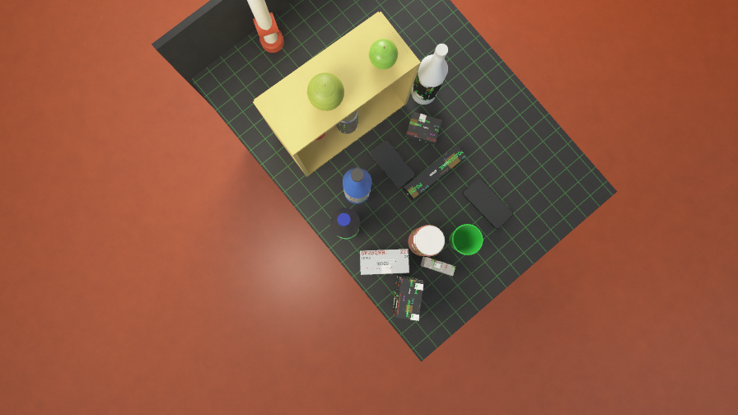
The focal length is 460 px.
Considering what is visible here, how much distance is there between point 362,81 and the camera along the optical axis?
43.08 inches

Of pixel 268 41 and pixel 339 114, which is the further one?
pixel 268 41

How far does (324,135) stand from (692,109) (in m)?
2.020

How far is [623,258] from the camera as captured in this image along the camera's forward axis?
2252 mm

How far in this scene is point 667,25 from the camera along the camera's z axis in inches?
93.49

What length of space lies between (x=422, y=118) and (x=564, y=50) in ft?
4.527

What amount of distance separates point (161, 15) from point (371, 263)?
6.016 ft

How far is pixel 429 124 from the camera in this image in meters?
1.378

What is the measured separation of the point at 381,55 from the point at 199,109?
1.502 meters

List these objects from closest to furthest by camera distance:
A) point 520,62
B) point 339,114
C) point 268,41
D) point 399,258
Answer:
point 339,114, point 399,258, point 268,41, point 520,62

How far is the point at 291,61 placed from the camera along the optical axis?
1.413 m

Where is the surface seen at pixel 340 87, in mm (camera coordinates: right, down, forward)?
(-63, -266, 1026)

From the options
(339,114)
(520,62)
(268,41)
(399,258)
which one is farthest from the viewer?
(520,62)

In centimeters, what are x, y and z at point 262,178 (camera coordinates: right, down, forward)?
(-51.6, -14.1, 224.1)

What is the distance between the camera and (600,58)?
2347 mm

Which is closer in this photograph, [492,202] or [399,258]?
[399,258]

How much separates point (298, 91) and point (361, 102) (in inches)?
5.87

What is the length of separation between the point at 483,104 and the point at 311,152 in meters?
0.545

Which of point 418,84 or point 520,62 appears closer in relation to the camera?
point 418,84

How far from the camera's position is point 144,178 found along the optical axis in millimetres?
2225

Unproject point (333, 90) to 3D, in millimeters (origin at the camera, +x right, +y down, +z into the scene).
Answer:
(-78, -257, 1014)

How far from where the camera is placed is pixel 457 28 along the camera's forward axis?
1.438 m

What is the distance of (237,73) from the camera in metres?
1.405
